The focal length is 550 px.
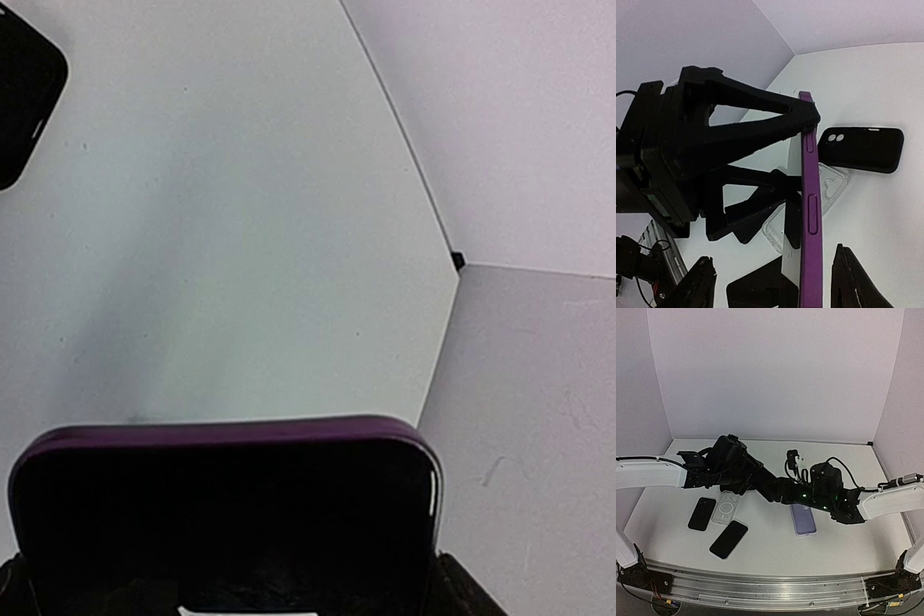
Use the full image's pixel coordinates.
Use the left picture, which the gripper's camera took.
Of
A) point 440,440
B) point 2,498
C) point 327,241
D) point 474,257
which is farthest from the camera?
point 474,257

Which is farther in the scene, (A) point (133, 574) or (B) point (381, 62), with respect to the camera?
(B) point (381, 62)

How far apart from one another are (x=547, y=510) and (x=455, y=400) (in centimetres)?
20.5

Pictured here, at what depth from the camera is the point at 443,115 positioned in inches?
23.33

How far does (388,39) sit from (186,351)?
39.1 centimetres

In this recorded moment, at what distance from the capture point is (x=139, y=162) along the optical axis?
0.926 ft

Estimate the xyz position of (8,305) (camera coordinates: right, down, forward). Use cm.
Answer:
(-13.5, -0.2, 22.4)

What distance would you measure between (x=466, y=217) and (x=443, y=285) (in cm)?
10.3

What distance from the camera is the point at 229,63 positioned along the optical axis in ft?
1.10

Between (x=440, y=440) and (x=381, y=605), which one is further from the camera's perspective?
(x=440, y=440)

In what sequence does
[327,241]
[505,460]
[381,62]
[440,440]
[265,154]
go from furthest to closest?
[440,440]
[505,460]
[381,62]
[327,241]
[265,154]

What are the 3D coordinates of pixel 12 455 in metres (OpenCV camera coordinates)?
(-0.139, 0.071, 0.230)

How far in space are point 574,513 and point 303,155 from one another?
53.4cm

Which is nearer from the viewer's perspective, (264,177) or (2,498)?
(2,498)

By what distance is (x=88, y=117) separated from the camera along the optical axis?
0.817 feet

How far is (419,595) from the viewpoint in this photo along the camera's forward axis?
8.9cm

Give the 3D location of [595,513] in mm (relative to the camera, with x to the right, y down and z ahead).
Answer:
(363, 247, 592)

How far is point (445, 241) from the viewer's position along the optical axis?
801 millimetres

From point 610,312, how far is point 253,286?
0.58m

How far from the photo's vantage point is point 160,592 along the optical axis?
0.270 ft

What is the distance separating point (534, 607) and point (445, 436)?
0.858 ft

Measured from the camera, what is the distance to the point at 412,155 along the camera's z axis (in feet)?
2.14

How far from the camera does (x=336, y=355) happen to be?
49.6 cm
